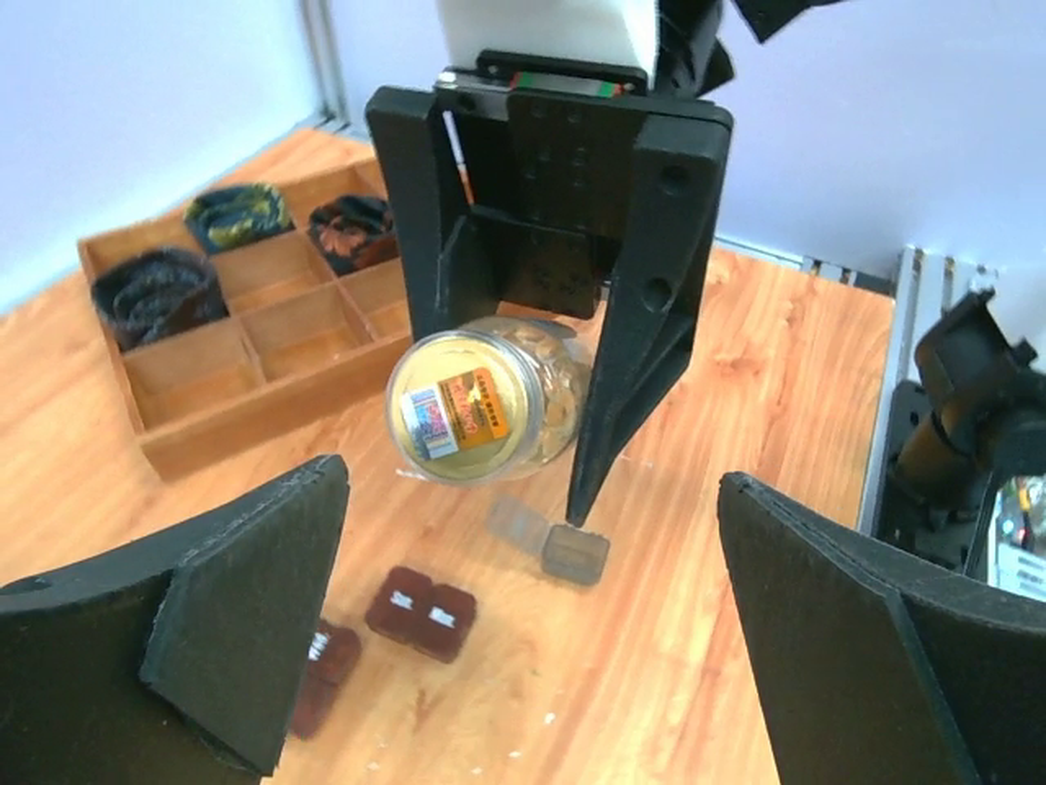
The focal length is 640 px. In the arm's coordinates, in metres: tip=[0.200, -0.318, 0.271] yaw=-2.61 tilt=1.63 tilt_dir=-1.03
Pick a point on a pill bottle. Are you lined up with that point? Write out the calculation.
Pill bottle: at (484, 396)
Spot straight below the gripper: (525, 768)
Error right in the image ≈ -0.011 m
Error up in the image ≈ 0.020 m
Image right, in the arm's axes = (cos(yaw), sin(yaw)) = (cos(-2.61), sin(-2.61)) = (-0.862, -0.507)
Image up, in the arm's axes = (-sin(yaw), cos(yaw)) = (0.507, -0.862)
Move = error right × image right + error up × image up = -0.011 × (-0.862, -0.507) + 0.020 × (0.507, -0.862) = (0.020, -0.012) m
New position = tip + move = (0.200, -0.318) + (0.020, -0.012) = (0.220, -0.330) m
Distance to move = √(0.020² + (-0.012)²) = 0.023 m
Lined up (within 0.02 m)? 0.023 ≥ 0.02, so no
